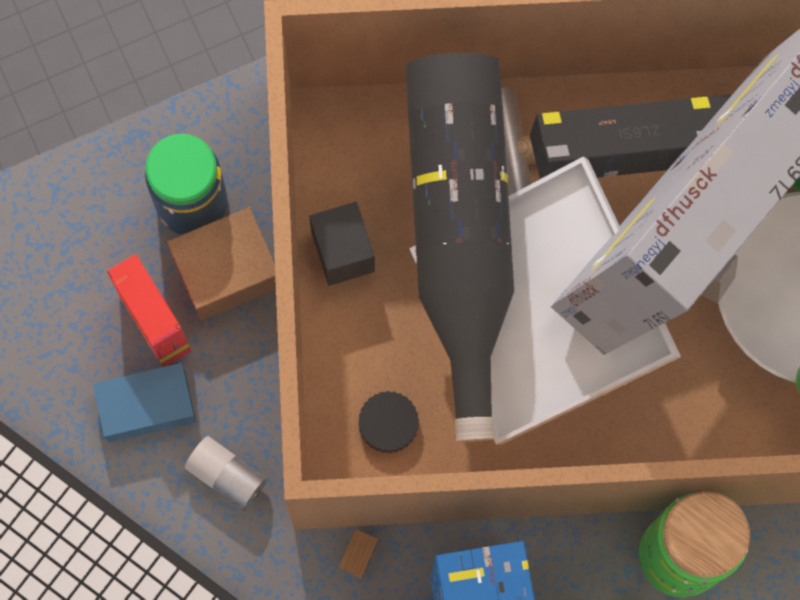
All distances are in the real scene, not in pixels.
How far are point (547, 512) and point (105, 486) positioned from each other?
368 millimetres

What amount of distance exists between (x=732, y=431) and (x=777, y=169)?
339 millimetres

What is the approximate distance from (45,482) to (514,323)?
0.410m

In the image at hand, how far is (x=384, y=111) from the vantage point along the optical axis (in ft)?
5.685

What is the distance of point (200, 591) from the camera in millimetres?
1615

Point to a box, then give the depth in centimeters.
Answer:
(224, 263), 165.7 centimeters

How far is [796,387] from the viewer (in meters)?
1.676

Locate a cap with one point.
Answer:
(388, 422)

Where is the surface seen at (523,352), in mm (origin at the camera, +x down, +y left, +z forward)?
(42, -99, 1584)

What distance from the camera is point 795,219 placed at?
1.684m

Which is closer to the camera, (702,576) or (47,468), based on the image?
(702,576)

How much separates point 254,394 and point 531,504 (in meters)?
0.260

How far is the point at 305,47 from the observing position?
1.645 m

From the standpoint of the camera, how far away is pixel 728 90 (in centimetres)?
174.1

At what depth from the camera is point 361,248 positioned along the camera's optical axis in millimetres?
1651

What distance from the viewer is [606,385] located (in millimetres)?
1547

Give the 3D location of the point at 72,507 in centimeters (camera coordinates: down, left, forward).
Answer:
(17.1, 26.9, 163.1)

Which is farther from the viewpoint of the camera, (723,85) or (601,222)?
(723,85)

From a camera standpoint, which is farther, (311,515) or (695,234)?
(311,515)
